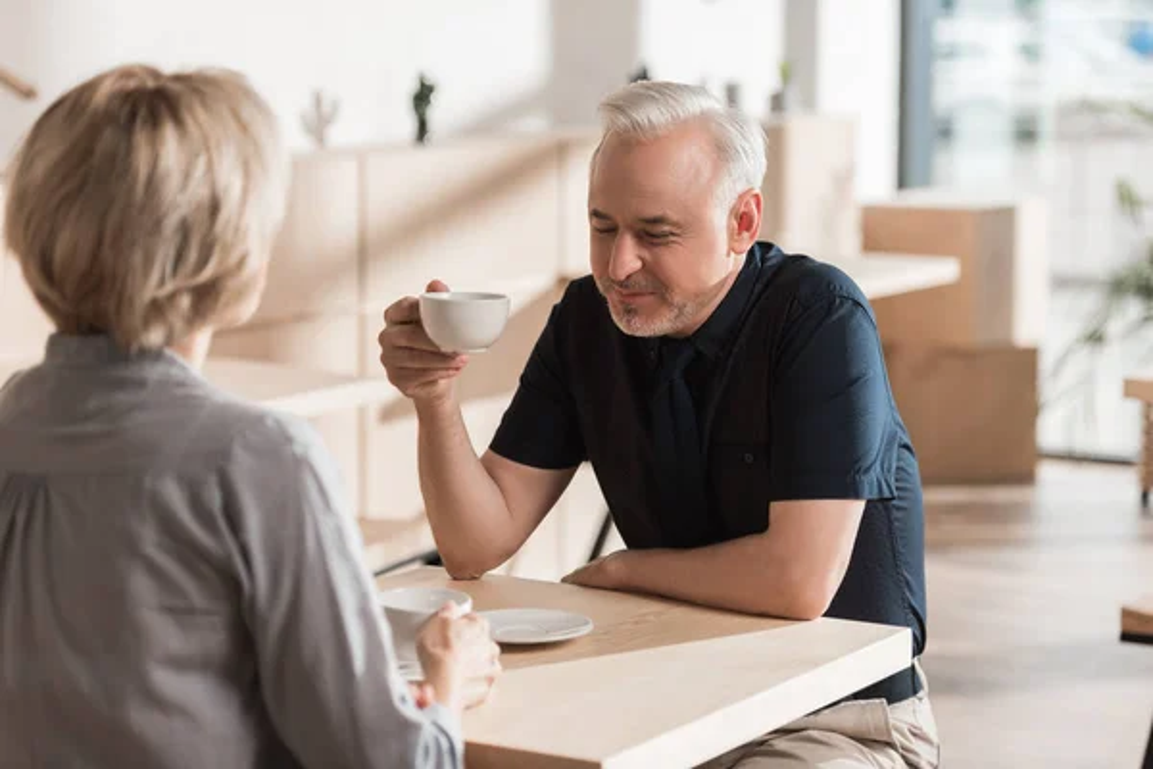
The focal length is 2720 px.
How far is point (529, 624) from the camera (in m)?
2.89
